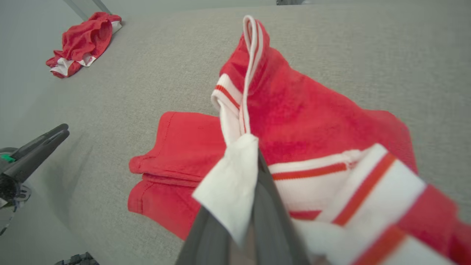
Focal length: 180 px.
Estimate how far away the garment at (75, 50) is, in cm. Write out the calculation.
Actual span ≈ 20.9 cm
Opposite edges: (52, 72), (113, 15)
Span in the image = √((113 - 52)² + (72 - 15)²) = 83 px
Distance = focal length × actual span / span in the image = 180 × 20.9 / 83 = 45.3 cm
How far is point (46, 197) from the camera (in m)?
0.293
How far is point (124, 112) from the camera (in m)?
0.292
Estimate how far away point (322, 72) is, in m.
0.221
